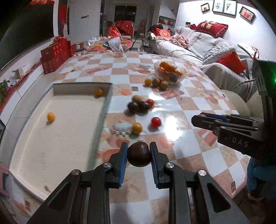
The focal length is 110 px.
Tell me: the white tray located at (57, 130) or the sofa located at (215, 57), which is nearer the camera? The white tray.
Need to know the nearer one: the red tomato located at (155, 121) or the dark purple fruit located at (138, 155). The dark purple fruit.
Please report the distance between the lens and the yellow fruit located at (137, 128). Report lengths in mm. 205 mm.
